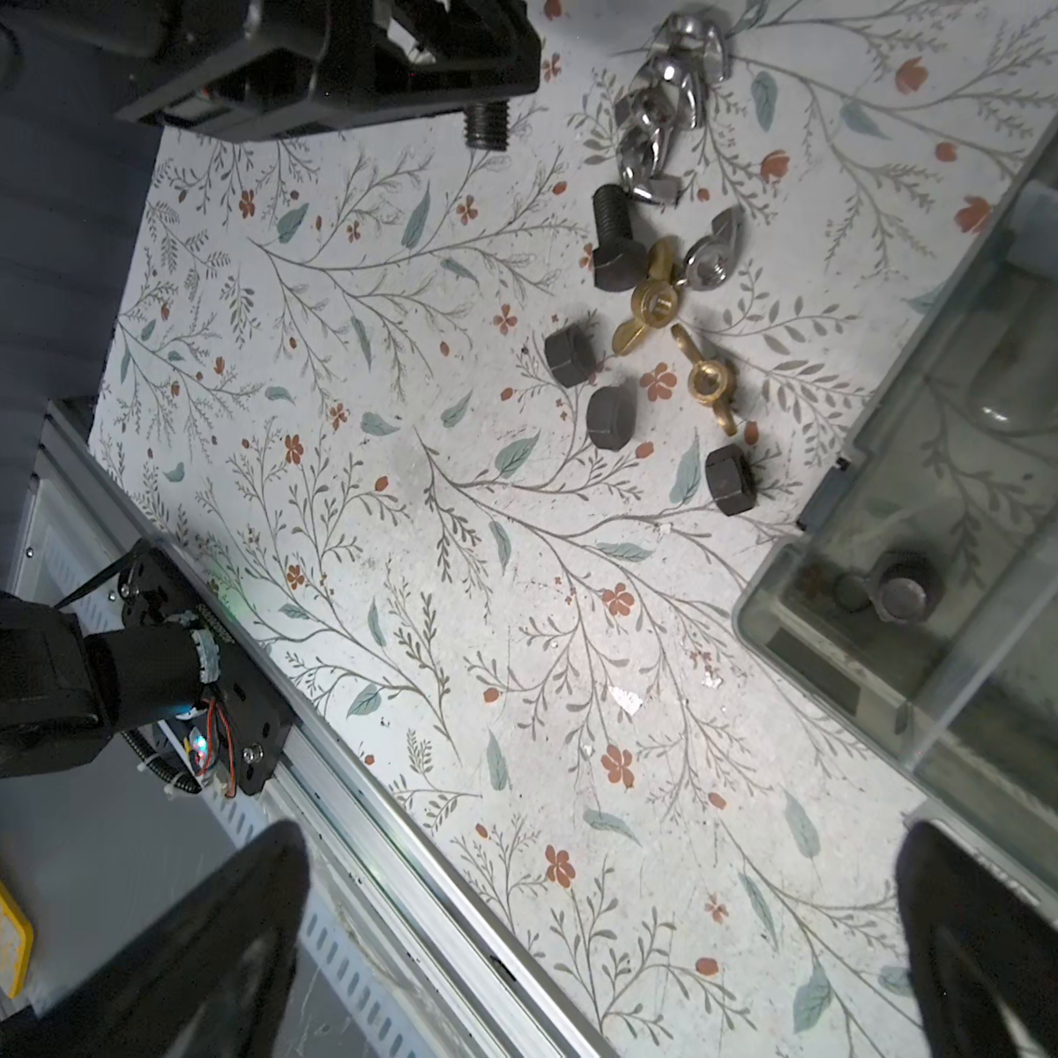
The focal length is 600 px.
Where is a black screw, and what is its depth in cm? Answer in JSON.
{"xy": [613, 239], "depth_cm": 25.9}
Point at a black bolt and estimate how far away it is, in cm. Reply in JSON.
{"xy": [901, 592], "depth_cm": 18.7}
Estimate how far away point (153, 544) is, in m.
0.466
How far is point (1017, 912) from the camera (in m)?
0.075
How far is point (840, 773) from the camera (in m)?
0.237
